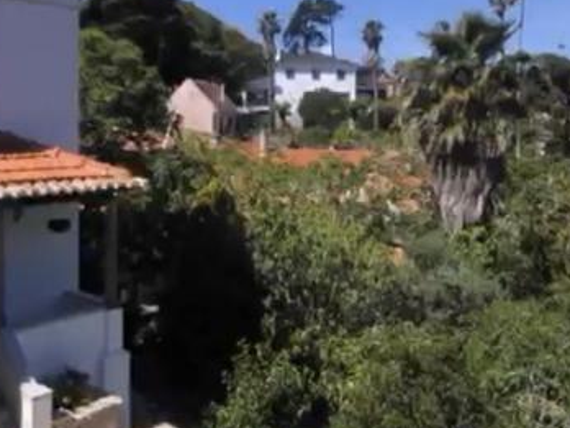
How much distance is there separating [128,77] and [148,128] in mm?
1286

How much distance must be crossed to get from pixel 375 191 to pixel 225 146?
5.23 meters

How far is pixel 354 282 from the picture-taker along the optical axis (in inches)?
547

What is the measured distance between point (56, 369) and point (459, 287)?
7.30m

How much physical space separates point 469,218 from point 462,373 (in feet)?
37.1

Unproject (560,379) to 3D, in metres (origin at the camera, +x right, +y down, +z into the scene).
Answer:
(3.37, 2.00, 9.51)

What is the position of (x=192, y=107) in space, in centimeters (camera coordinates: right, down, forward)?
(-710, -828, 5995)

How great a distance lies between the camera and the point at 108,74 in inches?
719

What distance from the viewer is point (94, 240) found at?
673 inches

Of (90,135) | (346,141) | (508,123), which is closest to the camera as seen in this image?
(90,135)

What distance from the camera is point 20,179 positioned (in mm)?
11463

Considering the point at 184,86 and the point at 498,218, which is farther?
the point at 184,86

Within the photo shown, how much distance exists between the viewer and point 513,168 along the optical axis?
26977 millimetres

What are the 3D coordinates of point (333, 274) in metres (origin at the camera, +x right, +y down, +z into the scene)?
(0.87, 1.06, 13.91)

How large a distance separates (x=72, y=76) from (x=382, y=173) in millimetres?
11643

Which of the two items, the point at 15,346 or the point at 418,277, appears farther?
the point at 418,277

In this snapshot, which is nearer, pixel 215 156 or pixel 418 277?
pixel 418 277

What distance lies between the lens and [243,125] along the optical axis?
6825 cm

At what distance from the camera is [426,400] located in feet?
30.0

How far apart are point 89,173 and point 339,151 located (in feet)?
61.9

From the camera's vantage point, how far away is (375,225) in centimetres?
2067

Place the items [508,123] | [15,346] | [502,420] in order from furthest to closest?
[508,123]
[15,346]
[502,420]

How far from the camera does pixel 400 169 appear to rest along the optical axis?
2359 centimetres
